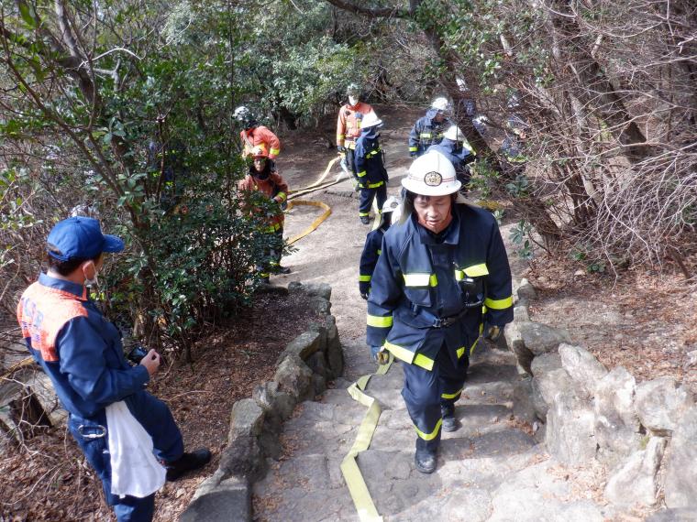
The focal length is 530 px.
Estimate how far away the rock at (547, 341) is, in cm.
380.9
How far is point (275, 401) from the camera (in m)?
3.783
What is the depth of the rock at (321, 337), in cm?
478.9
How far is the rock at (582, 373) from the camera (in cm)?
318.4
